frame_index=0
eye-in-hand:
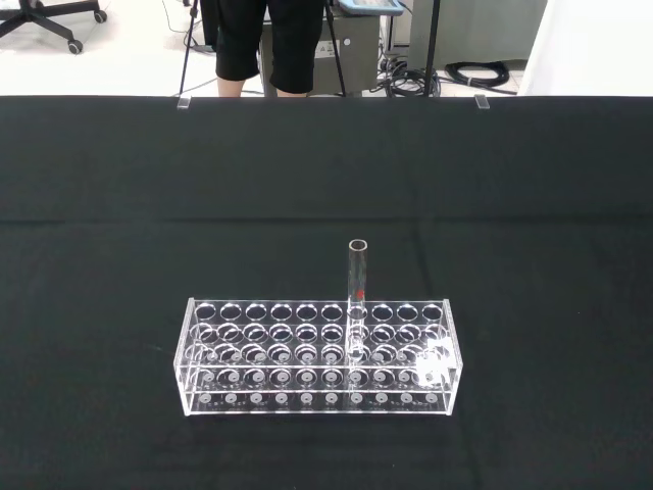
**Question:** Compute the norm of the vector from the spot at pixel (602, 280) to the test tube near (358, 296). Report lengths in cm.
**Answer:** 33.1 centimetres

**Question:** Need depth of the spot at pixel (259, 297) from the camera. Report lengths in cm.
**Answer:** 69.3 centimetres

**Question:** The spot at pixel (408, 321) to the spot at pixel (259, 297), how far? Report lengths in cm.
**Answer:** 18.5 centimetres

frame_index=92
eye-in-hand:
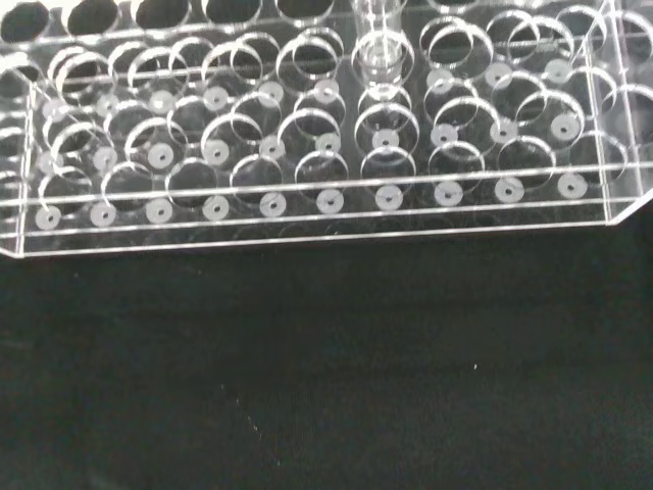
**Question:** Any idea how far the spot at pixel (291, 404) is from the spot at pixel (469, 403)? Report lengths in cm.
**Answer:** 6.7 centimetres

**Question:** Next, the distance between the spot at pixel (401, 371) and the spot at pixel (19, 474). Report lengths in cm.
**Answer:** 15.3 centimetres

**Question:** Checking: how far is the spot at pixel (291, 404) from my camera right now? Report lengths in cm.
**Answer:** 24.0 centimetres

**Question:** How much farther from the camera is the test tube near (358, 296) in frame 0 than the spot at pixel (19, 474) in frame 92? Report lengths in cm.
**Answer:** 32.1 centimetres

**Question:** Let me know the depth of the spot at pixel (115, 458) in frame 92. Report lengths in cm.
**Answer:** 24.2 centimetres

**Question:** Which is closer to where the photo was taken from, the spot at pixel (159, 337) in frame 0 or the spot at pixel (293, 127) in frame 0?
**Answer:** the spot at pixel (159, 337) in frame 0

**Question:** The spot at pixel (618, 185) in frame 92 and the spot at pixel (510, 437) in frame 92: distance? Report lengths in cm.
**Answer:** 9.9 centimetres

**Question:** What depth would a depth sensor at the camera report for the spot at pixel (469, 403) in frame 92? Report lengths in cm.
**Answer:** 23.4 centimetres

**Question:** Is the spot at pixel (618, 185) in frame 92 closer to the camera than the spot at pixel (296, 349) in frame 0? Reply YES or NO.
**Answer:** YES

